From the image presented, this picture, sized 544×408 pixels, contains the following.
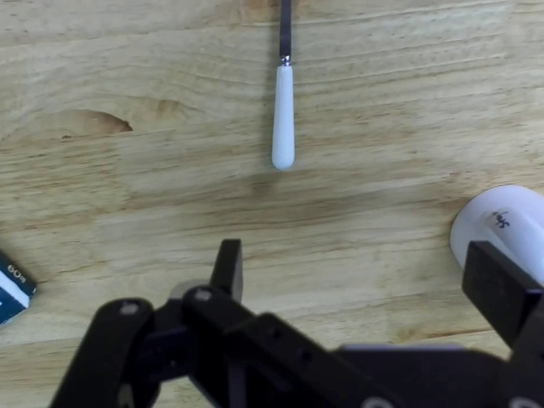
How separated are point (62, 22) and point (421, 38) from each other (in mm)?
191

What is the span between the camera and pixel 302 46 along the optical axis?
0.228 meters

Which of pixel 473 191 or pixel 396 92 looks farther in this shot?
pixel 473 191

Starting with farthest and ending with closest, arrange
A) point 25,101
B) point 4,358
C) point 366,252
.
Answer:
point 4,358 → point 366,252 → point 25,101

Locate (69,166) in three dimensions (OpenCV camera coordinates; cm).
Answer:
(-12.1, -2.2, 25.1)

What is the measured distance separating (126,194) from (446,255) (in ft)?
0.755

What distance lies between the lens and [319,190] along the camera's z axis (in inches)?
10.72

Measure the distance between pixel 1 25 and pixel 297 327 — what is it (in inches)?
10.72

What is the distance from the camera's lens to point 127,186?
10.26 inches

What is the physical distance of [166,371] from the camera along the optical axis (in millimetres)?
115

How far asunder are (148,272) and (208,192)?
7.7 cm

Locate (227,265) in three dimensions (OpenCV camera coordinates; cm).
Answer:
(-1.4, 2.0, 13.5)

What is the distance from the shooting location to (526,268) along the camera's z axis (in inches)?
7.55

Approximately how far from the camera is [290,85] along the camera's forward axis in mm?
233

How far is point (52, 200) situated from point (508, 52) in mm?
287

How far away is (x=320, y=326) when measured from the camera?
1.086ft

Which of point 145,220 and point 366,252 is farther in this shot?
point 366,252

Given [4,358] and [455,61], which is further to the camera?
[4,358]

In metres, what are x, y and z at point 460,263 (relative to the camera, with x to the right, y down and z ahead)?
(0.136, 0.043, 0.298)

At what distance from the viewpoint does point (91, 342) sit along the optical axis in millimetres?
95

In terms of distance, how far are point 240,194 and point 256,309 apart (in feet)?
0.326

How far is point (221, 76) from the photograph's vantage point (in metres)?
0.233

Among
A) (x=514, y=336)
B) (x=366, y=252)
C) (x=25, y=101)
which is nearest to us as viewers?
(x=514, y=336)
